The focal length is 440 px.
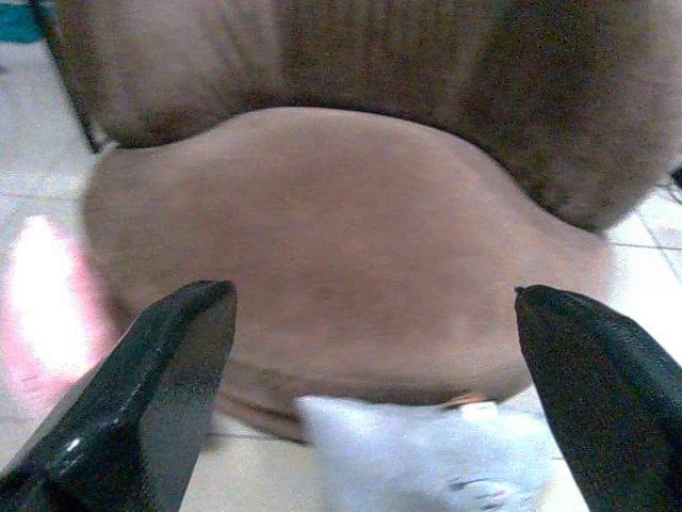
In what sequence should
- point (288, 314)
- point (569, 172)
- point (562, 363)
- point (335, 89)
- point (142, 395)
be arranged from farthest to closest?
1. point (335, 89)
2. point (569, 172)
3. point (288, 314)
4. point (562, 363)
5. point (142, 395)

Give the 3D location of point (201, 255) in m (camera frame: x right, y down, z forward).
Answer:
(-0.167, -0.002, 0.509)

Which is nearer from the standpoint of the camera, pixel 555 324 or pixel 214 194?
pixel 555 324

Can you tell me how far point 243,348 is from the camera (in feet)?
1.552

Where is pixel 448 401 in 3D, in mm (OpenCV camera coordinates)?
(118, 164, 490)

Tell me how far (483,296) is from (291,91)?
20.42 inches

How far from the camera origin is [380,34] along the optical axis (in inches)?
27.96

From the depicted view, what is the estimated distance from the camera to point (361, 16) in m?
0.699

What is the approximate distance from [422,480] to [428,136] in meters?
0.548

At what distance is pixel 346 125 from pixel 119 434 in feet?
2.408

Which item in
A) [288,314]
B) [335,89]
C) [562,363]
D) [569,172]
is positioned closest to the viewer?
[562,363]

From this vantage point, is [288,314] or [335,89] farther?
[335,89]

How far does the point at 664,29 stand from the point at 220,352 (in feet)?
2.193

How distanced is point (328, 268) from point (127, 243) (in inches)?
9.96

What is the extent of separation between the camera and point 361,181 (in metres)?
0.606

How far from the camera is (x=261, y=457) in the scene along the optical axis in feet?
2.428

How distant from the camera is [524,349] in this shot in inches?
3.97

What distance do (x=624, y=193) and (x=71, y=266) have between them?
0.733m

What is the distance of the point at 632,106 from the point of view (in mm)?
530

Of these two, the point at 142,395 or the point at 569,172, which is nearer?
the point at 142,395

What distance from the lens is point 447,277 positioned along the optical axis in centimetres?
51.5

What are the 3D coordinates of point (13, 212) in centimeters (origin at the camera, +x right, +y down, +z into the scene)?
(-81.9, -10.9, 106.7)

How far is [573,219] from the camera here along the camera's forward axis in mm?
634
